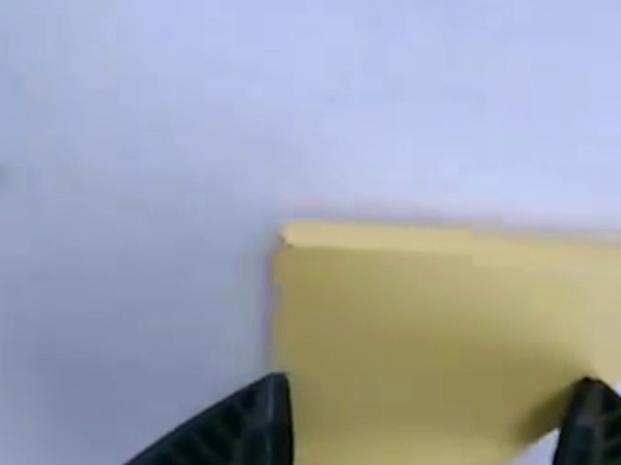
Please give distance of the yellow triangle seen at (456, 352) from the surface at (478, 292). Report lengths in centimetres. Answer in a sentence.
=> The estimated distance from the surface at (478, 292) to the yellow triangle seen at (456, 352) is 1.2 cm.
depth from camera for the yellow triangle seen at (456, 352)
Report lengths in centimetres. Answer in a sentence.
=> From where the picture was taken, the yellow triangle seen at (456, 352) is about 13.8 cm away.
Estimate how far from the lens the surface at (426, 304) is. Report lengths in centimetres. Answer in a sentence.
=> Along the camera's viewing axis, the surface at (426, 304) is 13.4 cm out.
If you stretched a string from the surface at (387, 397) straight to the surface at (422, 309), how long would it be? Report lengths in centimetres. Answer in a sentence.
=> The actual distance between the surface at (387, 397) and the surface at (422, 309) is close to 1.9 cm.
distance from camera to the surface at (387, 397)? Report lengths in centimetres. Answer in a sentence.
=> From where the picture was taken, the surface at (387, 397) is about 14.3 cm away.
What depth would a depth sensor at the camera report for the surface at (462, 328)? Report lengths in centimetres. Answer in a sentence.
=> In this image, the depth of the surface at (462, 328) is roughly 13.5 cm.
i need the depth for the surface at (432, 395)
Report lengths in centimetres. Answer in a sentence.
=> The surface at (432, 395) sits 14.3 cm from the camera.
